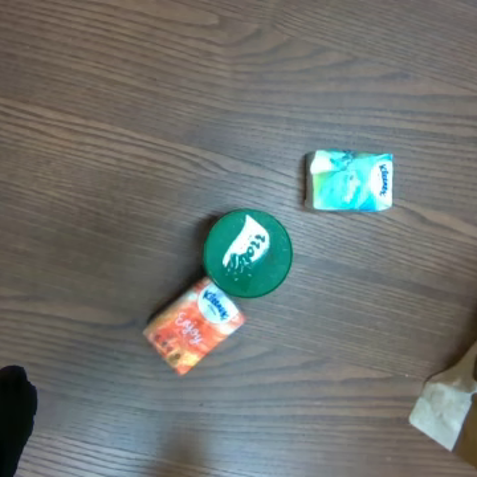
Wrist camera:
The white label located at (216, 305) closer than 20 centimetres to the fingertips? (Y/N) N.
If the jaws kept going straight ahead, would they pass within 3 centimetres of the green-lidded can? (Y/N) N.
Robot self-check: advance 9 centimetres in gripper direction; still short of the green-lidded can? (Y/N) Y.
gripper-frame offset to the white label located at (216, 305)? 2.2 centimetres to the left, 13.9 centimetres down and 23.3 centimetres forward.
